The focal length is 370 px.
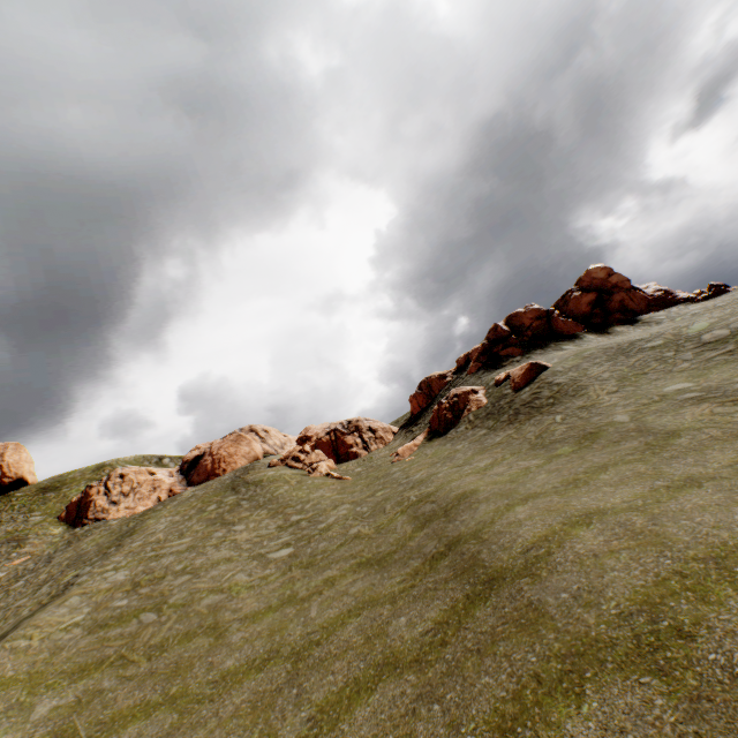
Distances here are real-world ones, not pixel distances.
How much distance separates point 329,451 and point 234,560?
78.8ft

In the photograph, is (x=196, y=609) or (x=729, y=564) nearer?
(x=729, y=564)

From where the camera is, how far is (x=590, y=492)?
427 inches

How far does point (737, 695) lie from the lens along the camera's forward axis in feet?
14.2

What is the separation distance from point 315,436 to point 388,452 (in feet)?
37.3

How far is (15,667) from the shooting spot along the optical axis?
1358cm

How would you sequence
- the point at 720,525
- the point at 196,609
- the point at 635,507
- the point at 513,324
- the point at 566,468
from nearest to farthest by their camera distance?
the point at 720,525, the point at 635,507, the point at 566,468, the point at 196,609, the point at 513,324

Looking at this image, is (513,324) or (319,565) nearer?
(319,565)

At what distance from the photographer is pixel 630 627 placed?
5707mm

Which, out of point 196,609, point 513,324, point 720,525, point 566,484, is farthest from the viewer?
point 513,324

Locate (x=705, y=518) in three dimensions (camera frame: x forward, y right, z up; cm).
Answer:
(745, 679, -302)

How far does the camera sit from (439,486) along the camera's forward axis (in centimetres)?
1817

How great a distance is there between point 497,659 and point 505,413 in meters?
20.3

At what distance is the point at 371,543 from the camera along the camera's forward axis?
15664mm

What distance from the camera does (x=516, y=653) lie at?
636 centimetres

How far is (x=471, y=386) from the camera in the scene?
3341cm

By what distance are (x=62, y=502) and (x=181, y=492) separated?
2430cm

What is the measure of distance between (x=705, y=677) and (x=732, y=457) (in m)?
8.06

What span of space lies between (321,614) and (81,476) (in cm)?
6868

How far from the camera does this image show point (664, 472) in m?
10.6

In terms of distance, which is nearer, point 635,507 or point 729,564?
point 729,564

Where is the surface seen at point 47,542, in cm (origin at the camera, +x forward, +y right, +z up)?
(3775, -3285, -1775)

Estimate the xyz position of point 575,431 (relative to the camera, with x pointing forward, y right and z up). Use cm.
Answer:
(1722, 966, -293)
